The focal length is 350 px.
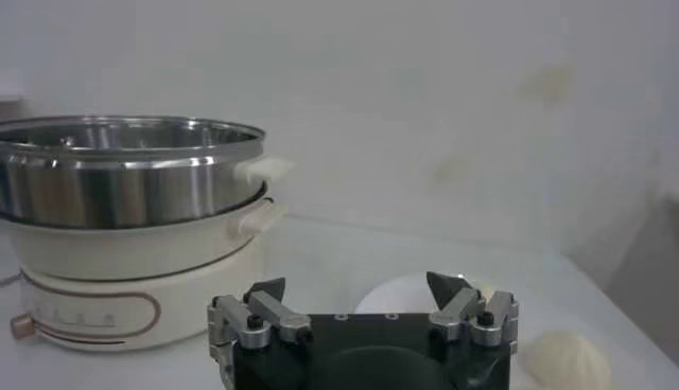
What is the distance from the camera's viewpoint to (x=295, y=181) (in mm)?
775

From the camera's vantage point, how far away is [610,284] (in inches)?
27.88

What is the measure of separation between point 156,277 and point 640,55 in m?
0.81

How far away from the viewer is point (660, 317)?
0.71 meters

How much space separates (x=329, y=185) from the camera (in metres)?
0.76

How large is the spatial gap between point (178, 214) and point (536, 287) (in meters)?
0.53

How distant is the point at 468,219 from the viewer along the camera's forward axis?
725mm

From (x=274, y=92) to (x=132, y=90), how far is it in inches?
13.04

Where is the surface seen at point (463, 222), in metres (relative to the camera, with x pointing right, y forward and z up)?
(0.252, 0.728, -0.043)

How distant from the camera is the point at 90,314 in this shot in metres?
0.35

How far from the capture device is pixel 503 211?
708mm

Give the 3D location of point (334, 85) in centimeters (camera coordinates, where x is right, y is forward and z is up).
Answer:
(-1.5, 70.5, 23.5)

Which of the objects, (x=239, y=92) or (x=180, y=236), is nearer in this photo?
(x=180, y=236)

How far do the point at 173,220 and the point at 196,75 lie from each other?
1.674 feet

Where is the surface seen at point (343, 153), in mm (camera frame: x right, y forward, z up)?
(2, 738, 102)

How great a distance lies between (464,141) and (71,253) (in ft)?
2.08

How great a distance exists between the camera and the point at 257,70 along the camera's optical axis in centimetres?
72.3

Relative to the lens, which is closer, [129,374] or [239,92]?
[129,374]

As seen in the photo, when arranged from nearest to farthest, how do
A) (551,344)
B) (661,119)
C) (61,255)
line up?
(61,255), (551,344), (661,119)

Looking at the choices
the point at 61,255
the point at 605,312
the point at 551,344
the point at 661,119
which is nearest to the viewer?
the point at 61,255

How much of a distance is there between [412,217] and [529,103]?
31.2cm

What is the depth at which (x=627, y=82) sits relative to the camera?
0.61 meters

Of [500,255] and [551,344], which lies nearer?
[551,344]
